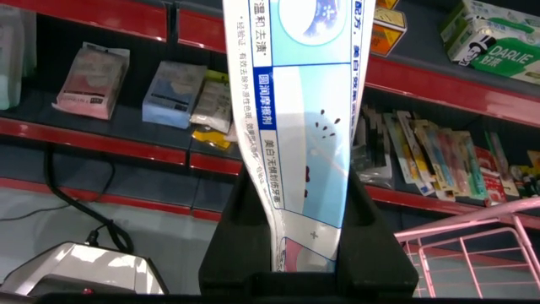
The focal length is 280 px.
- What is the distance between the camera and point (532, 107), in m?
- 0.42 m
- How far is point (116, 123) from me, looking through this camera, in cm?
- 73 cm
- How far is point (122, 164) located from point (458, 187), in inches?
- 45 in
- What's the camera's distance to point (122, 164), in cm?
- 108 cm
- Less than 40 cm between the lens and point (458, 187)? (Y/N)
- N
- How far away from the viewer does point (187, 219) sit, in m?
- 1.15 m
